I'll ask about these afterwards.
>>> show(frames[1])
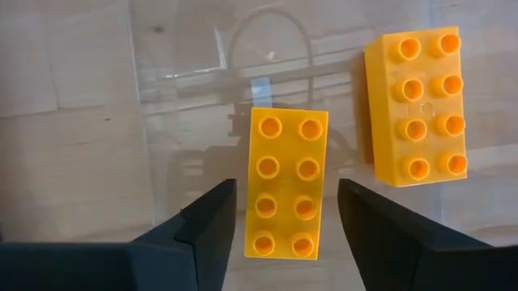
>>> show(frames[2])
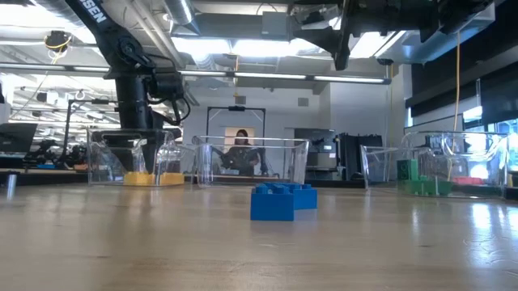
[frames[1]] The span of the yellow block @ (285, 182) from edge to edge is 1.2 in.
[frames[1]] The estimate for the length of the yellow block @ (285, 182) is 2.5 in.
